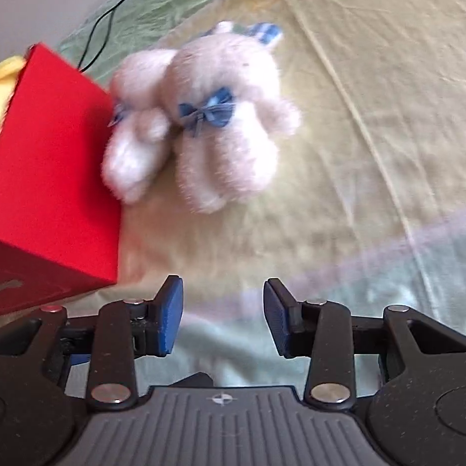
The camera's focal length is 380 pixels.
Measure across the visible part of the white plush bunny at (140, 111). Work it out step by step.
True size ≈ 12.3 cm
Edge pixels: (131, 203), (146, 51)
Size in pixels = √((146 - 131)² + (203 - 51)²) = 153 px
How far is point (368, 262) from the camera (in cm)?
18.1
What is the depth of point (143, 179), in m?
0.278
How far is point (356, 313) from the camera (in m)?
0.174
